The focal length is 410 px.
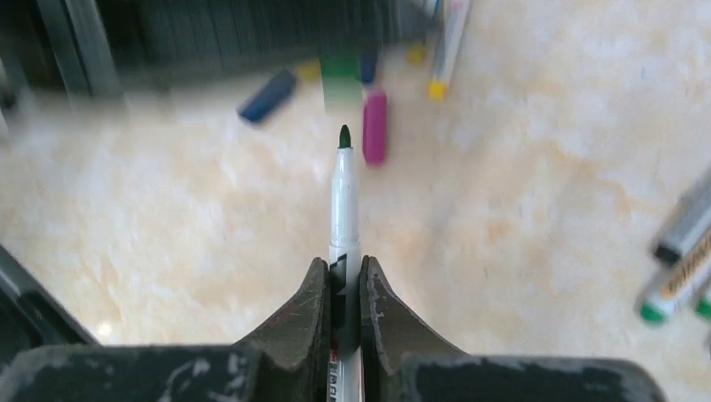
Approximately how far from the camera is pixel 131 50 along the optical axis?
86mm

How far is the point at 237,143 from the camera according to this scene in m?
0.276

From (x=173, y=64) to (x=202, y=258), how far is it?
206 mm

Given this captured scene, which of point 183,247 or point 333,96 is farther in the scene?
point 183,247

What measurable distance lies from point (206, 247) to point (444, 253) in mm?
155

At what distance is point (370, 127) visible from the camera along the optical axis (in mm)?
235

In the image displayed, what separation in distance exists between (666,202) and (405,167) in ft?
0.421

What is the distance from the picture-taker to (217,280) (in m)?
0.268

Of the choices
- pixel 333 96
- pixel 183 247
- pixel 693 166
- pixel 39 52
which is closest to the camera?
pixel 39 52

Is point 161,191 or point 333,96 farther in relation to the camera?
point 161,191

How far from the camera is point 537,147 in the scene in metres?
0.214

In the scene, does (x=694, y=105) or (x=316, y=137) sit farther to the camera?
(x=316, y=137)

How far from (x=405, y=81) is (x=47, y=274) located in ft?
1.008

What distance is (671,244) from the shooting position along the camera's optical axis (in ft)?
0.594

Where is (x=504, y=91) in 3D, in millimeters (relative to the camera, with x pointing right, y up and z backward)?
(81, 59, -223)

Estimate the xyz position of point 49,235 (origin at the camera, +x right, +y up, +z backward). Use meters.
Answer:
(-0.240, -0.027, -0.324)

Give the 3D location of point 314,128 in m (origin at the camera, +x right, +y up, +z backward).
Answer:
(-0.025, 0.045, -0.258)

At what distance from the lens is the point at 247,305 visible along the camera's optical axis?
25.8cm

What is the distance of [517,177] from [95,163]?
30.2cm

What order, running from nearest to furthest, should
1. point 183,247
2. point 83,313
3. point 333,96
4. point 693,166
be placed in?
point 693,166
point 333,96
point 183,247
point 83,313

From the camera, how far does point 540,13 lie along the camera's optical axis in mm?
222

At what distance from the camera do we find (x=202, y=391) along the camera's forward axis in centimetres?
3.2
